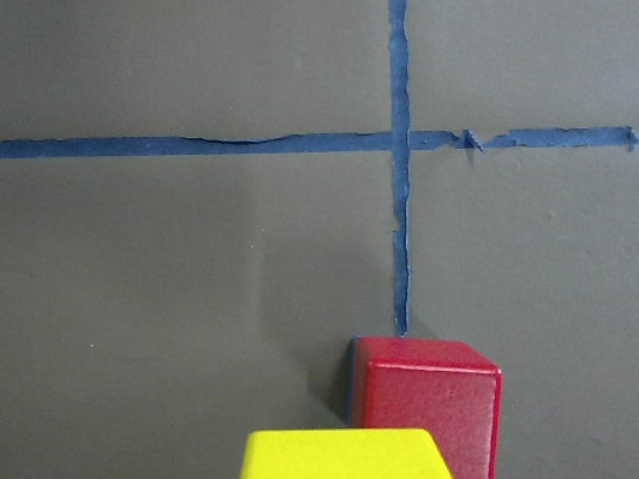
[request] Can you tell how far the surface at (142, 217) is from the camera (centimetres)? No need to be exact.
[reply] Looks like 30 centimetres.
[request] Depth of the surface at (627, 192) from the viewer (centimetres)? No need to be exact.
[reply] I'd say 31 centimetres.
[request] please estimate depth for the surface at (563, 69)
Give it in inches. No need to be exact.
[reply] 12 inches from the camera.
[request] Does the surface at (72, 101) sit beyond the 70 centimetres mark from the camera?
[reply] No.
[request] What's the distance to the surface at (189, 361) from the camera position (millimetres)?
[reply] The depth is 297 millimetres.
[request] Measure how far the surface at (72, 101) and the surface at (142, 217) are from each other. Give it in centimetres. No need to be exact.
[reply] Roughly 7 centimetres.
